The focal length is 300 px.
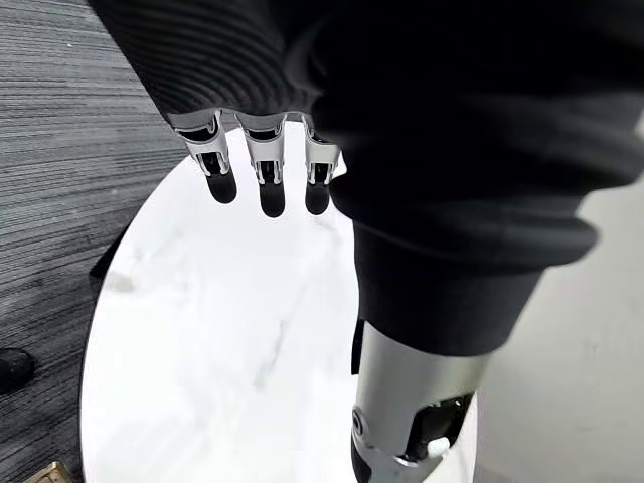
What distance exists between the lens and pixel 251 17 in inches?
2.16

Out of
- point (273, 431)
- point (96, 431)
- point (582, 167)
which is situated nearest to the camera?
point (582, 167)

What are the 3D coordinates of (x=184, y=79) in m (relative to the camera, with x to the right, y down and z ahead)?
(-0.036, -0.043, 0.075)

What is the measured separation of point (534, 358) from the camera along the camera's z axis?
74.4cm

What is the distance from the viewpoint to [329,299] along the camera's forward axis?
41.7 centimetres

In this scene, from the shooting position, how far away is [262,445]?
0.299 meters

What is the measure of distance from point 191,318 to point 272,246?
12.8 centimetres

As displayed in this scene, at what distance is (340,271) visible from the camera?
0.444 m

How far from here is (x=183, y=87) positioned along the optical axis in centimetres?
7.8

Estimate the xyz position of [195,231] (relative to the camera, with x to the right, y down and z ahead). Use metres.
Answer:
(-0.135, -0.021, 0.302)

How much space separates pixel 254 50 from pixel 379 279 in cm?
5.2

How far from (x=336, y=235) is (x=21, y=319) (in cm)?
57.3

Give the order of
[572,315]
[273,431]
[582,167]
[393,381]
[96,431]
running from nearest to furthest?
[582,167], [393,381], [96,431], [273,431], [572,315]

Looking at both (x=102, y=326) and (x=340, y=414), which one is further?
(x=340, y=414)

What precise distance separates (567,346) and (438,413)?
833mm

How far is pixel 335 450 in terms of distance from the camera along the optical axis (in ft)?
1.176

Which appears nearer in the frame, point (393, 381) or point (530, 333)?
point (393, 381)

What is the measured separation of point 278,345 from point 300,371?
44 millimetres

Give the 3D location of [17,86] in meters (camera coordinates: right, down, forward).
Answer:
(-0.649, -0.347, 0.608)

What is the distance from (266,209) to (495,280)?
0.173 metres

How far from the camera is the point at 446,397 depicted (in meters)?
0.063

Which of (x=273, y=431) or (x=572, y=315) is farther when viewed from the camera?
(x=572, y=315)

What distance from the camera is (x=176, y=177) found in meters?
0.301
